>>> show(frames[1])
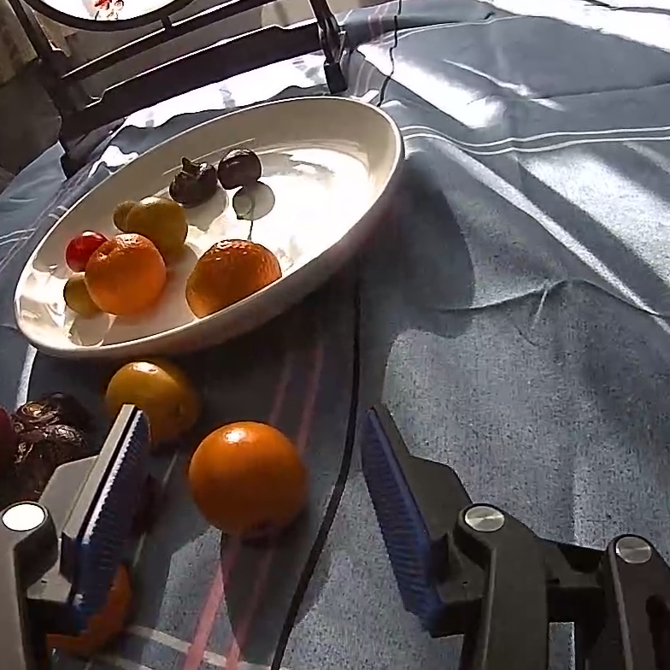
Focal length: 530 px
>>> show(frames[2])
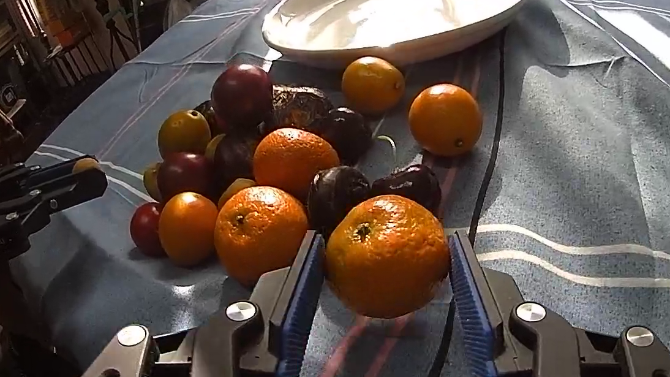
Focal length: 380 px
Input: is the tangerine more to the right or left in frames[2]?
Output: Right.
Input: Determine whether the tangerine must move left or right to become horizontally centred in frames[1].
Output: Right.
